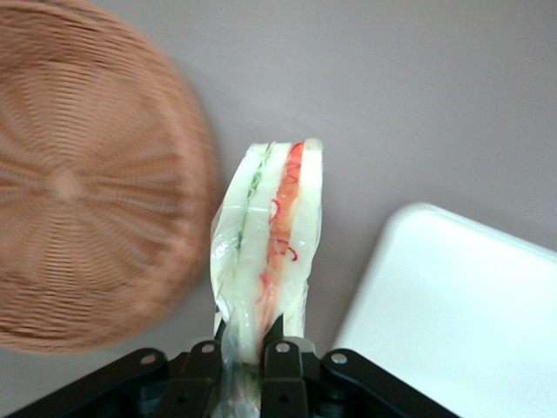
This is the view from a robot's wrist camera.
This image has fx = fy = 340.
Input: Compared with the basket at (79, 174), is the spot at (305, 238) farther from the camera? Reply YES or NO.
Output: NO
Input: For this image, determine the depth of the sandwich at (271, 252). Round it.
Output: 14 centimeters
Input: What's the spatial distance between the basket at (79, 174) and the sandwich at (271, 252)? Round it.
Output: 25 centimeters
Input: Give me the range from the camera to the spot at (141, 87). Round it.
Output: 29 centimeters
